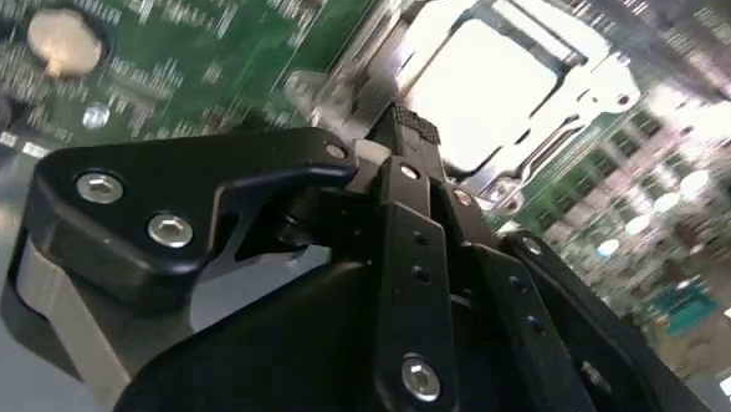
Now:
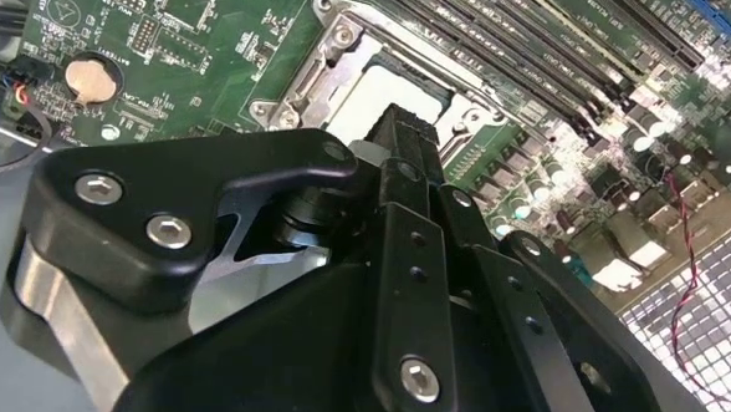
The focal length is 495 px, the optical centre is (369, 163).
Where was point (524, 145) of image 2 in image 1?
[648, 138]
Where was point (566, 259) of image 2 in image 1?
[682, 285]
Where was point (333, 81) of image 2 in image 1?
[408, 45]
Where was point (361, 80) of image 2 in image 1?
[447, 43]
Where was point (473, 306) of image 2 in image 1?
on the gripper
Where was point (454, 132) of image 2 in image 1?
[563, 120]
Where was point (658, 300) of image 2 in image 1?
out of view
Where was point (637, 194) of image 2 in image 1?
out of view
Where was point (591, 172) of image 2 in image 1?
[726, 175]
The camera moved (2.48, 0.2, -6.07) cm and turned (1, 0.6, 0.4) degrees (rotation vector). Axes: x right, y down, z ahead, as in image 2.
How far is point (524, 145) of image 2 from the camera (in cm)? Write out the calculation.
In image 1: (648, 138)
Lens distortion: small
With the camera's turn undone = (648, 138) rotated by (-1, -0.6, -0.4) degrees = (641, 145)
Shift in x = 641 - 524 = 117 px
Pixels from centre = 641 - 369 = 272 px
Depth = (focal length * move right - pixels from centre * move ahead) / shift = (495 * 2.48 - 272 * (-6.07)) / 117 = (1227.6 - (-1651.04)) / 117 = 2878.64 / 117 = 24.6 cm
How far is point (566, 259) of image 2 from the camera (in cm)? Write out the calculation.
In image 1: (682, 285)
Lens distortion: small
With the camera's turn undone = (682, 285) rotated by (-1, -0.6, -0.4) degrees = (677, 291)
Shift in x = 677 - 566 = 111 px
Pixels from centre = 677 - 369 = 308 px
Depth = (focal length * move right - pixels from centre * move ahead) / shift = (495 * 2.48 - 308 * (-6.07)) / 111 = (1227.6 - (-1869.56)) / 111 = 3097.16 / 111 = 27.9 cm
